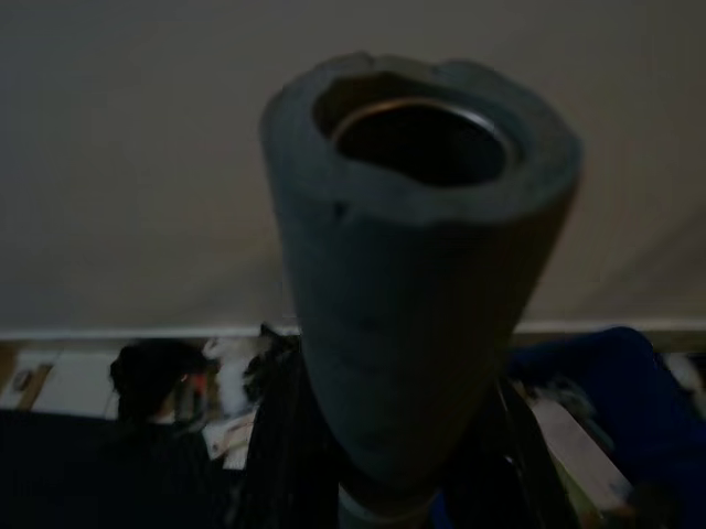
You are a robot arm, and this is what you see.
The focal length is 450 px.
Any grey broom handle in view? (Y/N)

Y

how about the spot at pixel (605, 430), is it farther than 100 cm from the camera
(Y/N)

N

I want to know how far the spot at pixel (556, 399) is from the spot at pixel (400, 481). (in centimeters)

They're about 69.2 cm apart.

